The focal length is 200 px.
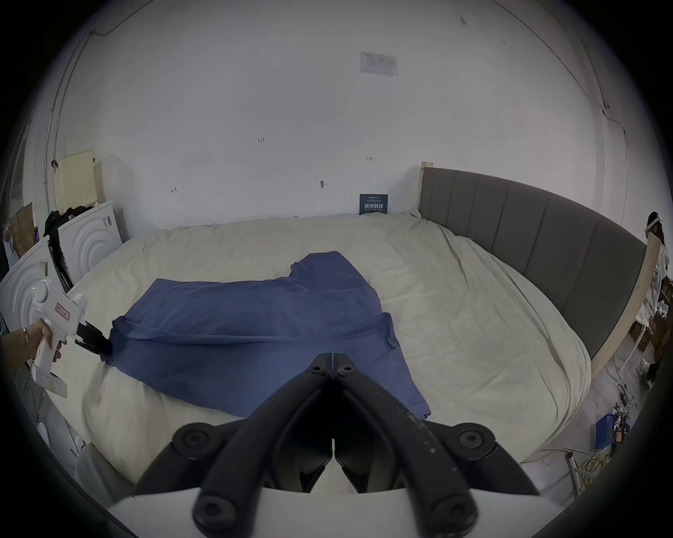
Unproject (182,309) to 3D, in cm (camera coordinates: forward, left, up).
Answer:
(37.5, 36.4, -9.4)

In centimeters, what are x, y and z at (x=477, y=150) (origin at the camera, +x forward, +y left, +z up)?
(101.8, -100.4, 85.1)

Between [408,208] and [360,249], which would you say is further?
[408,208]

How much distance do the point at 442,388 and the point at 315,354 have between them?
0.689ft

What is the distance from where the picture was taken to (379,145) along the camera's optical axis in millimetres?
999

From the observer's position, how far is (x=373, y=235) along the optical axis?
77.7 cm

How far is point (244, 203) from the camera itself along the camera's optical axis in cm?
107.1

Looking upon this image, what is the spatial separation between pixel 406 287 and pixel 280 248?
1.441 ft

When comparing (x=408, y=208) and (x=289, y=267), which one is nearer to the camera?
(x=289, y=267)

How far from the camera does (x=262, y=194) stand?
106.5cm

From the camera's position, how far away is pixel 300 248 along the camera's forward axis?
2.197 feet

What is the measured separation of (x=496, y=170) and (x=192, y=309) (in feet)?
6.335

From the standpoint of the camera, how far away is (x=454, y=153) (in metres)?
1.035

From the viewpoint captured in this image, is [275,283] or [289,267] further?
[289,267]

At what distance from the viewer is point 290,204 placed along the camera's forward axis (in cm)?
111.6

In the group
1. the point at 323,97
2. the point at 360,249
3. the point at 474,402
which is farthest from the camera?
the point at 323,97

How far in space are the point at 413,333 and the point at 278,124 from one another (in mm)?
1167

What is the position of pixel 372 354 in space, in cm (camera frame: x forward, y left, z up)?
(28.3, -5.5, -13.0)

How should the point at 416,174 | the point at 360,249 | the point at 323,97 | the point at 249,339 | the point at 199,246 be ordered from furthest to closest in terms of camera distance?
1. the point at 416,174
2. the point at 323,97
3. the point at 199,246
4. the point at 360,249
5. the point at 249,339

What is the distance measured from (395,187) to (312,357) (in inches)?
44.50

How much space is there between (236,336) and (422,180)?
3.829 ft

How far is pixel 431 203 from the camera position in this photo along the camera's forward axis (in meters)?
0.942

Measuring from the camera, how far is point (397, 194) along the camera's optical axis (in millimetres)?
1151
